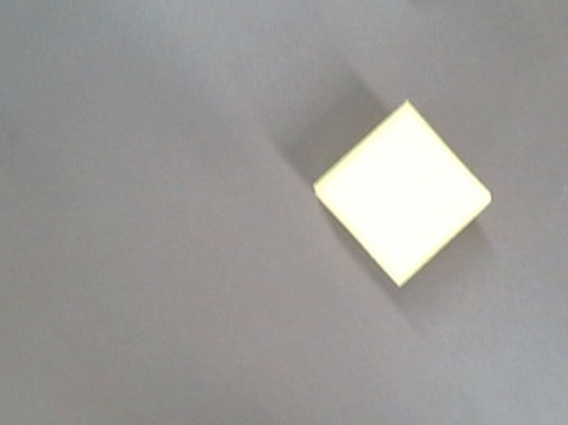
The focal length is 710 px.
Operator: teleop here, will the yellow cube fit between the pads at 1 inch open? (yes/no)
Robot: no
